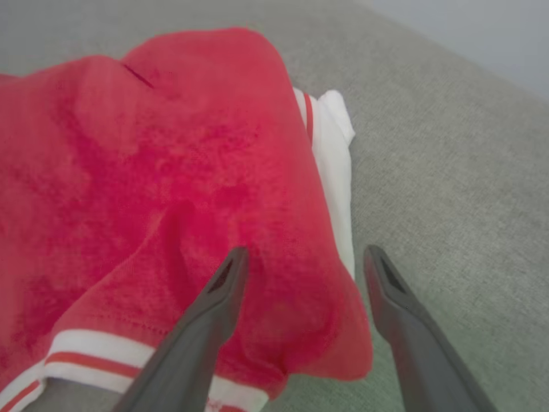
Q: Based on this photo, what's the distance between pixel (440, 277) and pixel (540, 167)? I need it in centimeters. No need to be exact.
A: 12cm
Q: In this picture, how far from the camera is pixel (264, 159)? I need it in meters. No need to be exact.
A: 0.14m
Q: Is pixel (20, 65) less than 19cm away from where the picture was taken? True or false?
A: false
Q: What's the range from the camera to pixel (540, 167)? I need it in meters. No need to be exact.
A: 0.18m
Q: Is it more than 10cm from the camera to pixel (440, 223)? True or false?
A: true
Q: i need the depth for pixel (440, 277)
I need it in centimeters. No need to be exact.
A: 16cm
